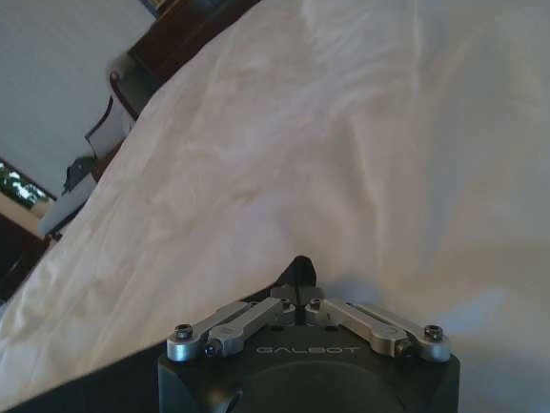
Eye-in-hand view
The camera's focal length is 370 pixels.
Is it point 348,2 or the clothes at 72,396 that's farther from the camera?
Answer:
Point 348,2.
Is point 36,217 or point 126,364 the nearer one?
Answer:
Point 126,364 sits closer.
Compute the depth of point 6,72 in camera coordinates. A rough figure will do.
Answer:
Approximately 345 centimetres.
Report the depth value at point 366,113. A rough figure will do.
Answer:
Point 366,113 sits about 32 centimetres away.
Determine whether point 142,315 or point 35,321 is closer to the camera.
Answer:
I'd say point 142,315.
